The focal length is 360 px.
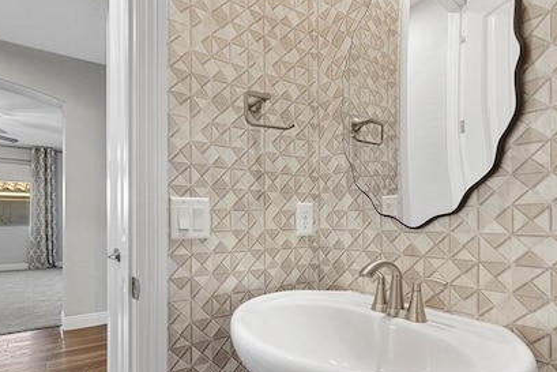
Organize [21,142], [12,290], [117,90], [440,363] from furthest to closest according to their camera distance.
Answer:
[21,142] → [12,290] → [117,90] → [440,363]

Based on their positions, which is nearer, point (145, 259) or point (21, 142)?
point (145, 259)

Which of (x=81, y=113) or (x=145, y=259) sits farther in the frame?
(x=81, y=113)

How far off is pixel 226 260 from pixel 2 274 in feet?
23.6

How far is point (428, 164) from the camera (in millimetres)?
1060

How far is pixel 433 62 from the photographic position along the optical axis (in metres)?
1.08

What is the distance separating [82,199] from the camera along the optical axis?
3.36m

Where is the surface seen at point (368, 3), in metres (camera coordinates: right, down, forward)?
(0.28, -0.57, 1.24)

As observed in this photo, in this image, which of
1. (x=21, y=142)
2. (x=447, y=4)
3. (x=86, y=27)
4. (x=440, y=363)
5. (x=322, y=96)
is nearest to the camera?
(x=440, y=363)

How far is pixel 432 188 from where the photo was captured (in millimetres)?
1037

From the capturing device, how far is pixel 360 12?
1.27 metres

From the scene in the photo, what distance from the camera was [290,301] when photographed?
40.7 inches

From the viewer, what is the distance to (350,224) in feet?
4.08

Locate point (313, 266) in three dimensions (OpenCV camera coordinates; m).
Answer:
(0.13, 0.30, 1.32)

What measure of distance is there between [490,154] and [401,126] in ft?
0.91

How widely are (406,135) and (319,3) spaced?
623 mm

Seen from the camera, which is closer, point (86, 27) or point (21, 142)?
point (86, 27)

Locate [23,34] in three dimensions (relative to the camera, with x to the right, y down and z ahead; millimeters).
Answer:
(-2188, -1276, 3156)

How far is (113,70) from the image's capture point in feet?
5.92

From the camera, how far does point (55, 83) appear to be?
338 centimetres

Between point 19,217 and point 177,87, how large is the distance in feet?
26.2

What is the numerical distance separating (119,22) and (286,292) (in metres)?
1.35

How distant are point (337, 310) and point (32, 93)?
11.6 feet
